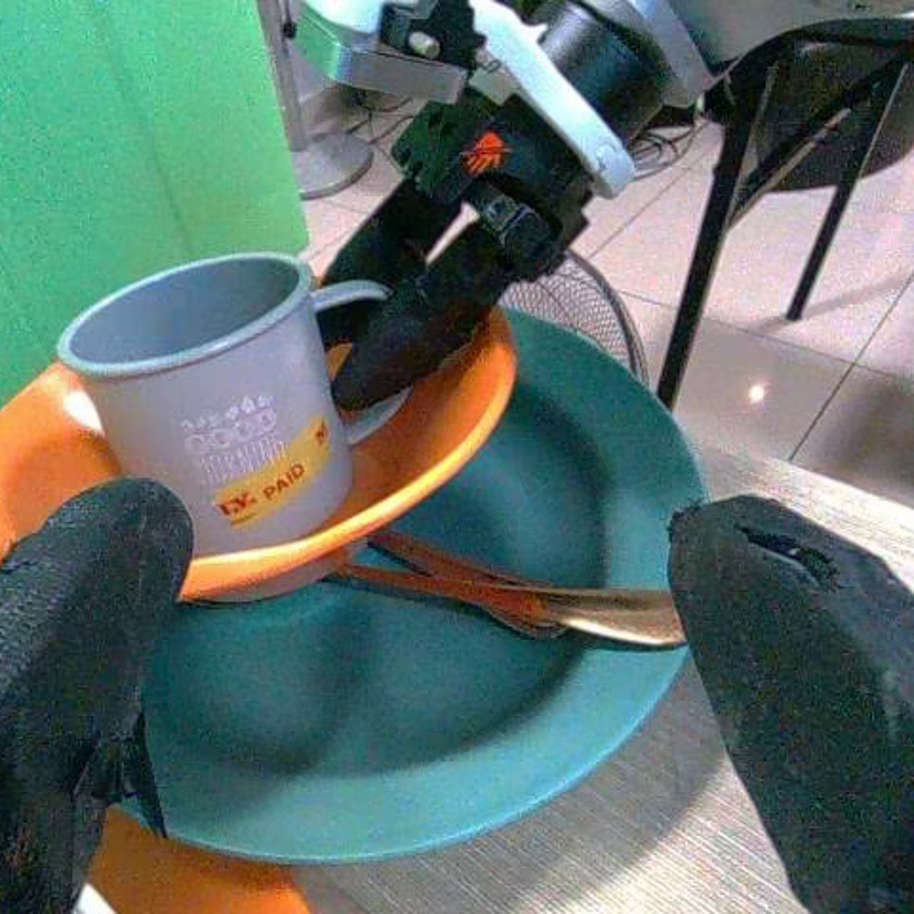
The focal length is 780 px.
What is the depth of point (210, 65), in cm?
34.3
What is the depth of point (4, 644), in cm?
6.4
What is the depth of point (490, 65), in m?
0.190
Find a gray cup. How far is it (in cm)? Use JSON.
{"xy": [202, 362], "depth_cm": 19.8}
